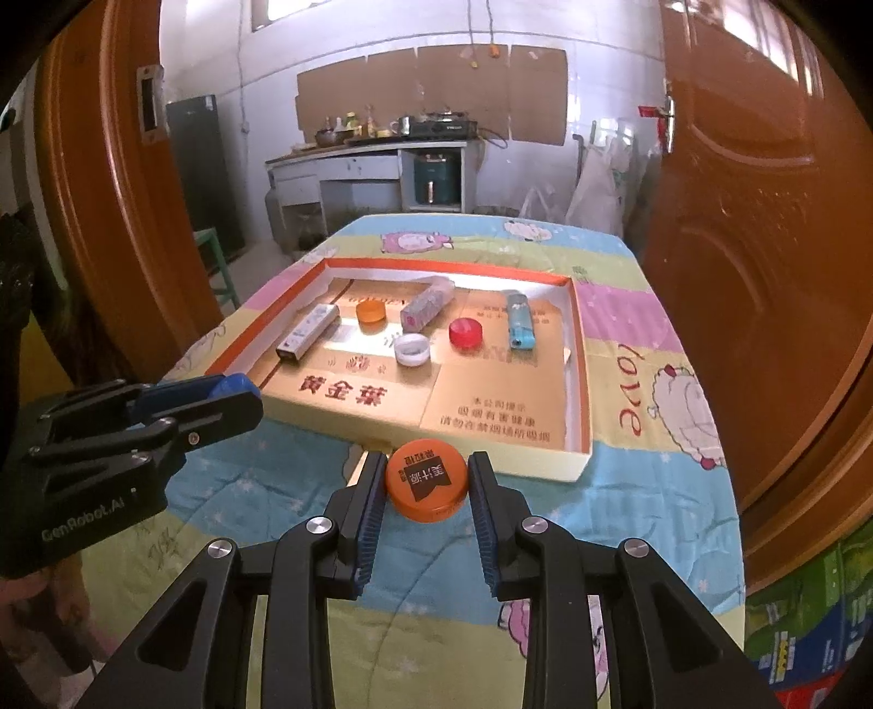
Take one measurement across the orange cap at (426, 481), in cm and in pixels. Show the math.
True size ≈ 3.1 cm
Endpoints: (426, 438), (426, 523)
Size in pixels = 523 − 438 = 85 px
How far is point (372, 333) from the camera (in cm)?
31.4
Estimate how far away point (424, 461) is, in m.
0.12
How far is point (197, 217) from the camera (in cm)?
188.1
